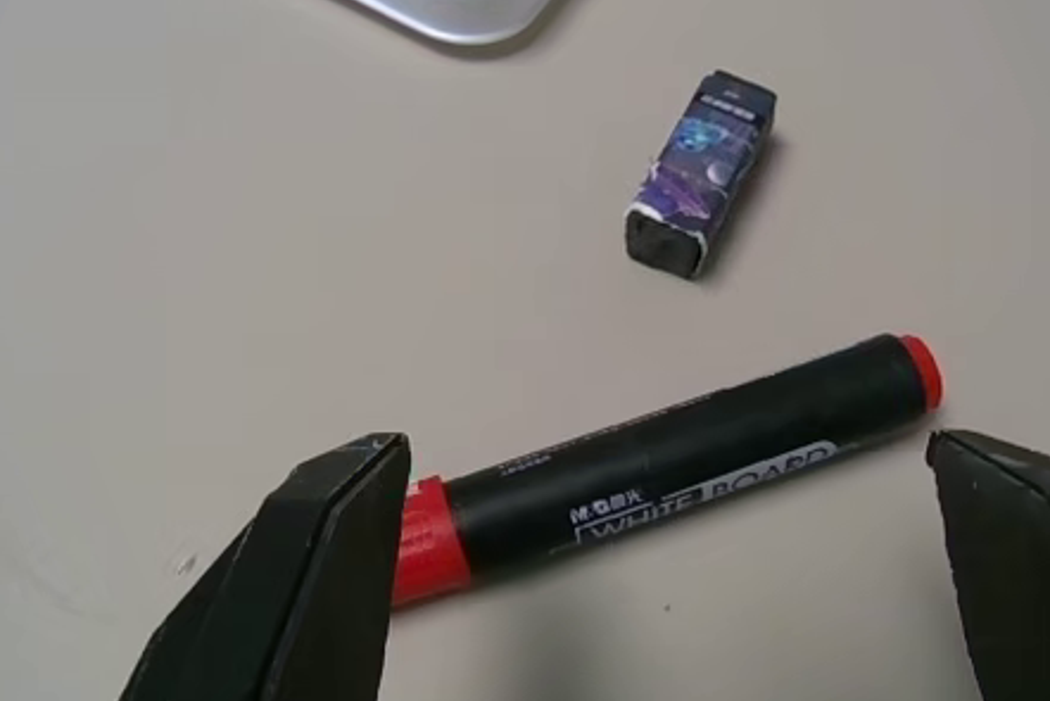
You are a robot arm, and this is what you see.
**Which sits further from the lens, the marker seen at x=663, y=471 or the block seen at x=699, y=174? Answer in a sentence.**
Between the block seen at x=699, y=174 and the marker seen at x=663, y=471, the greater distance from the camera belongs to the block.

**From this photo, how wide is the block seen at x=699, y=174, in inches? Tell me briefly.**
Measured across, the block seen at x=699, y=174 comes to 0.7 in.

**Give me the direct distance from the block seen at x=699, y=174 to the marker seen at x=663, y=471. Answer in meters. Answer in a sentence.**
Taking depth into account, the block seen at x=699, y=174 and the marker seen at x=663, y=471 are 0.064 m apart.

